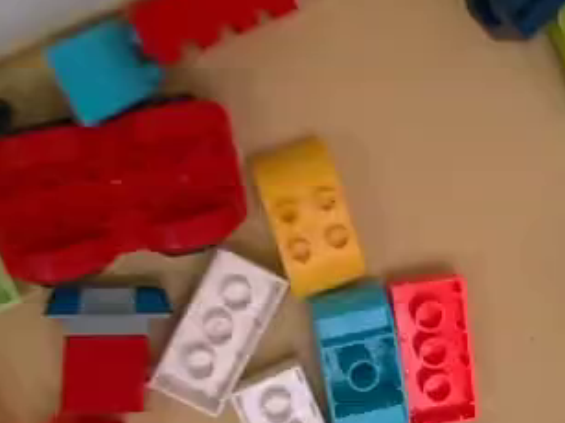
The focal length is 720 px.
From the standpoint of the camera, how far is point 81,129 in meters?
0.27

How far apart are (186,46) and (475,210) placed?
146 millimetres

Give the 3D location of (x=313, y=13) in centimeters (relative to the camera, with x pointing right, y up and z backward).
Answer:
(1.3, 8.5, -30.1)

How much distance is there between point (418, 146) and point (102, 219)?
0.452ft

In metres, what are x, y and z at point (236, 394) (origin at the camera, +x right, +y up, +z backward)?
(-0.019, -0.075, -0.306)

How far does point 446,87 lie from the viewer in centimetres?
31.2

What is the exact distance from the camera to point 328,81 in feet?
1.00

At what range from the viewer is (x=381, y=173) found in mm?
315

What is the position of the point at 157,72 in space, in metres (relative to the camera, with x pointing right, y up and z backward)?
(-0.049, 0.055, -0.281)

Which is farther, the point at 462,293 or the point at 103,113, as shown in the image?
the point at 462,293

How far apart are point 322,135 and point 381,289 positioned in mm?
71

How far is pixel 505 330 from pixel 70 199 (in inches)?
7.82

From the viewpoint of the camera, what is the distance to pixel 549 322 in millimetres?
332

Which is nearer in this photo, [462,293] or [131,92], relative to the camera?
[131,92]

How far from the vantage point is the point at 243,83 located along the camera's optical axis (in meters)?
0.30

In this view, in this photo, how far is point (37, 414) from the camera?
12.35 inches

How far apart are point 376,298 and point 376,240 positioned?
0.03m

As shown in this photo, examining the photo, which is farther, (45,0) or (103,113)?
(45,0)

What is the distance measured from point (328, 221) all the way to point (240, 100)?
64 mm

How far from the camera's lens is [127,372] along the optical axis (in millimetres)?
292

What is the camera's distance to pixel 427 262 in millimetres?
322
